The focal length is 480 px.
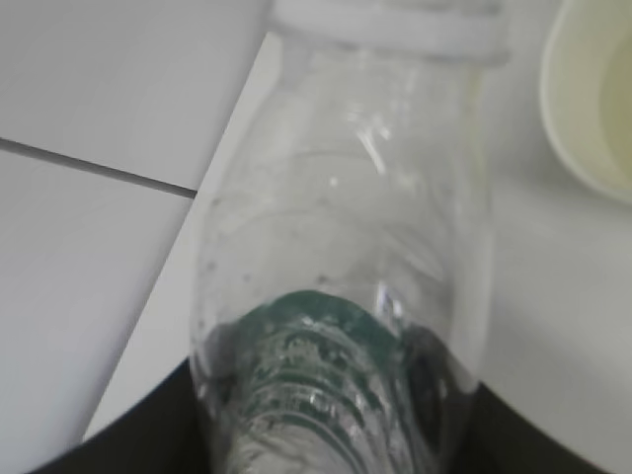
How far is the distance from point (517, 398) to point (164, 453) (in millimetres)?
201

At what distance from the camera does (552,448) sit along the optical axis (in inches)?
2.85

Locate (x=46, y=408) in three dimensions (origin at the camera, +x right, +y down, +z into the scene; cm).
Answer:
(-24.7, 17.3, 45.1)

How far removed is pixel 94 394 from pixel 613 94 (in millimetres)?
493

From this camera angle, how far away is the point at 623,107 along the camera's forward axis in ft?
0.726

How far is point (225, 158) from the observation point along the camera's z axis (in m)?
0.420

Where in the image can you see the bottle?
(346,296)

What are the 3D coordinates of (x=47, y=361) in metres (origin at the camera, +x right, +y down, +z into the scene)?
(-0.234, 0.123, 0.429)

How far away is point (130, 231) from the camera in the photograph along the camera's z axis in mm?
423

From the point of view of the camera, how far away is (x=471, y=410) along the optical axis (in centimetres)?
8.3

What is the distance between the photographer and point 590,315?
8.41 inches

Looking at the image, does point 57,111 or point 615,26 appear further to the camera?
point 57,111

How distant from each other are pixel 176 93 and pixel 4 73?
120 millimetres

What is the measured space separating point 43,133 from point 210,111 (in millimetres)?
133

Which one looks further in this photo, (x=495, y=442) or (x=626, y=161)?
(x=626, y=161)

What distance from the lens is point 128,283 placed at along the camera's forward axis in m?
0.448

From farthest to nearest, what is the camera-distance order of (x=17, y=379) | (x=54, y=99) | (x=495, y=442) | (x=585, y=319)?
(x=17, y=379), (x=54, y=99), (x=585, y=319), (x=495, y=442)

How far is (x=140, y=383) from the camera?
0.433 m
